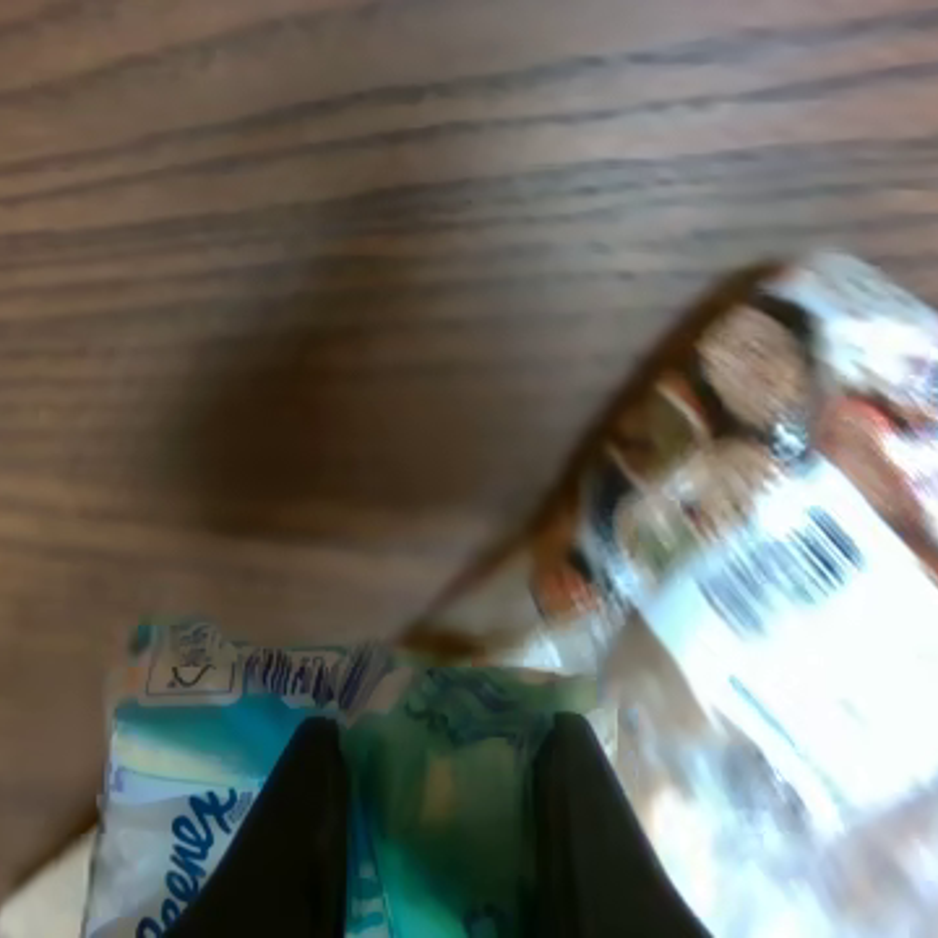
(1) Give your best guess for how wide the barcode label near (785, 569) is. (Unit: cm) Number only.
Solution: 1.4
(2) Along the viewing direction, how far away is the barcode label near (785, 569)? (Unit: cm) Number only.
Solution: 13.6
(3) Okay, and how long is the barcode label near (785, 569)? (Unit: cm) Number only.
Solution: 2.4
